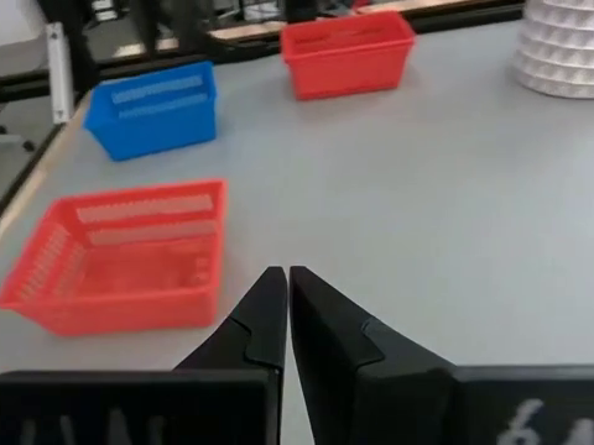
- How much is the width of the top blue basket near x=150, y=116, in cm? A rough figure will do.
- Roughly 14 cm
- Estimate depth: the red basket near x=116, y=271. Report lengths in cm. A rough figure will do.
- Roughly 34 cm
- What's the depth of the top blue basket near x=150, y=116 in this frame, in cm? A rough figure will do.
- Roughly 43 cm
